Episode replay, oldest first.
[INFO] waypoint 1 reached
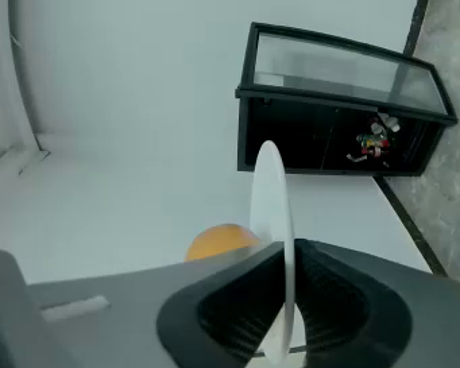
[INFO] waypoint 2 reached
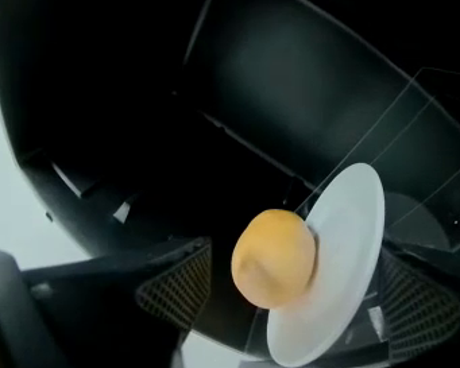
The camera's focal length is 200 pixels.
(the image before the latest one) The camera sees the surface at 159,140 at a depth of 52.5 in.
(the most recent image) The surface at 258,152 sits 16.2 in from the camera.
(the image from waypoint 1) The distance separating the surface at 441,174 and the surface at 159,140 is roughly 66.1 in.
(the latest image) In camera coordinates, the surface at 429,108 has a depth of 8.0 in.
